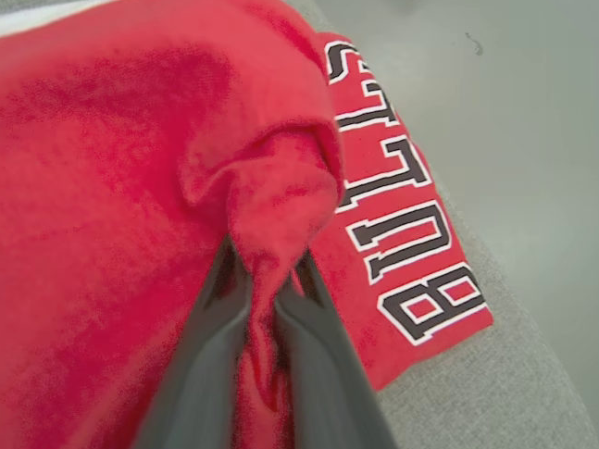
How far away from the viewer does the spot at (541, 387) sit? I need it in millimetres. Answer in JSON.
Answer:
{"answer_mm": 250}
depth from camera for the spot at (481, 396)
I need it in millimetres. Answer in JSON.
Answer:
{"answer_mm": 233}
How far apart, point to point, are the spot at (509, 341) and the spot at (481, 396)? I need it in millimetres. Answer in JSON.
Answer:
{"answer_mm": 34}
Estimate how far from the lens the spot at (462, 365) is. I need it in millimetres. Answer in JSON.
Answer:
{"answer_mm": 233}
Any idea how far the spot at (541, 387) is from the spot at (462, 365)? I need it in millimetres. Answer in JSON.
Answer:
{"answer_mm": 50}
